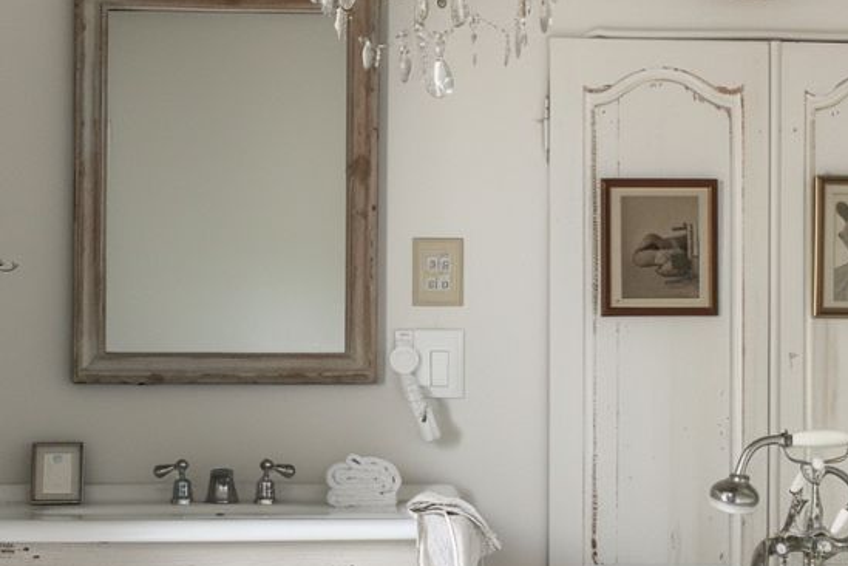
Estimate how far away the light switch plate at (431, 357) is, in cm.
342.4
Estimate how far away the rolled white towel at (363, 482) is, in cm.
329.9
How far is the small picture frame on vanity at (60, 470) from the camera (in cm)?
326.0
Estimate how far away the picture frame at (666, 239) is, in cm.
346.1
